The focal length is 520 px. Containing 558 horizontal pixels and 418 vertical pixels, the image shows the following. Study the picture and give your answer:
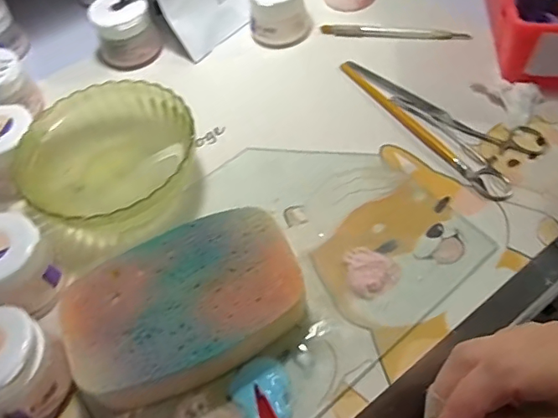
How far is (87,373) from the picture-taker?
0.281 metres

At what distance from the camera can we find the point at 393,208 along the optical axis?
364 millimetres

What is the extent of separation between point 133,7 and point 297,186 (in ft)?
0.727

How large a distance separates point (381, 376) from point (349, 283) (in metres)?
0.060

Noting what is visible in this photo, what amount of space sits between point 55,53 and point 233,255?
0.418 meters

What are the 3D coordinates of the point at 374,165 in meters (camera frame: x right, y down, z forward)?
(0.071, -0.033, 0.385)

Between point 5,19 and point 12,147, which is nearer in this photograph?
point 12,147

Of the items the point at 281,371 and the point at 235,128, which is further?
the point at 235,128

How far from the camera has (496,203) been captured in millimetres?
361

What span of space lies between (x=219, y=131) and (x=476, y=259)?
220 millimetres

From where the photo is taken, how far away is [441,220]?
0.355 meters

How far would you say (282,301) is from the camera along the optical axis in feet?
0.982

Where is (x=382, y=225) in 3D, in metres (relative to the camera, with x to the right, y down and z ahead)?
(0.071, 0.011, 0.355)

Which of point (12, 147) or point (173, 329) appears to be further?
point (12, 147)

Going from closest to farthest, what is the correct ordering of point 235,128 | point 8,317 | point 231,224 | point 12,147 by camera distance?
1. point 8,317
2. point 231,224
3. point 12,147
4. point 235,128

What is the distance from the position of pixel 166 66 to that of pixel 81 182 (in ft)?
0.495

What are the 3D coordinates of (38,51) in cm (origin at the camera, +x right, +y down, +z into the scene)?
(-27.4, -18.1, 59.6)

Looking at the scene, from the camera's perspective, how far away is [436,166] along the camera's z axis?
1.254ft

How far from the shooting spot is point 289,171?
0.393 m

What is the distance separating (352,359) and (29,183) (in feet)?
0.823

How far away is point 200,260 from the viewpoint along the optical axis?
315 mm

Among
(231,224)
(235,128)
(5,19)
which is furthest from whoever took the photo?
(5,19)

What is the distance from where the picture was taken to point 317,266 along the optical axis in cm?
34.5
